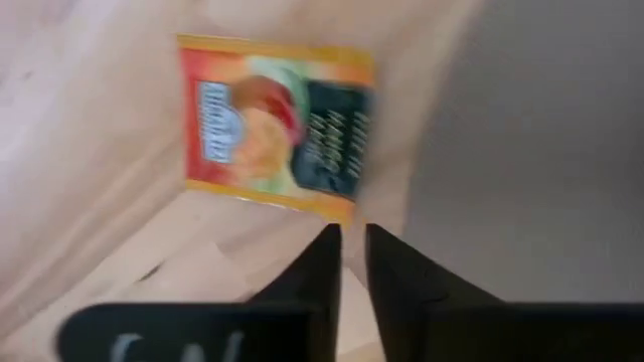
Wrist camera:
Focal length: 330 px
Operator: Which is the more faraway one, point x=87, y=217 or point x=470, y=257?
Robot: Point x=87, y=217
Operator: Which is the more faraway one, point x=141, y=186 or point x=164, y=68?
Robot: Point x=141, y=186
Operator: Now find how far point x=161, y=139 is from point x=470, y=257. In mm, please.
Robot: Approx. 141 mm
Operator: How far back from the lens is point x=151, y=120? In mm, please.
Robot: Approx. 143 mm
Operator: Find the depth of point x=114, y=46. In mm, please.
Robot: Approx. 134 mm
